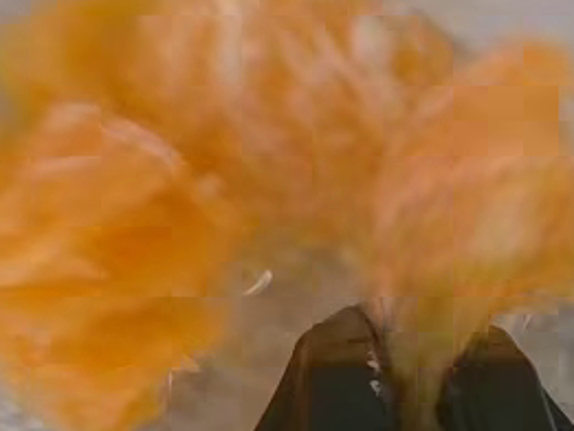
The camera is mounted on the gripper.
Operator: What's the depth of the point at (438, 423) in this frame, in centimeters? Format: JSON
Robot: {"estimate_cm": 7.7}
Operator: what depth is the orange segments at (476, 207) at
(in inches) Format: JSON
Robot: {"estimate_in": 3.2}
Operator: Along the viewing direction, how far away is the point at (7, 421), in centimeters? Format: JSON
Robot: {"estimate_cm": 11.6}
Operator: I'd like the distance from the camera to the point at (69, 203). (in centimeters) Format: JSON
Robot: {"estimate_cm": 8.1}
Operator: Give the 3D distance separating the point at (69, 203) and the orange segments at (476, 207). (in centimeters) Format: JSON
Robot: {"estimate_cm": 3.8}
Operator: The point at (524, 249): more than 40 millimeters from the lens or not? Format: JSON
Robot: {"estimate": true}
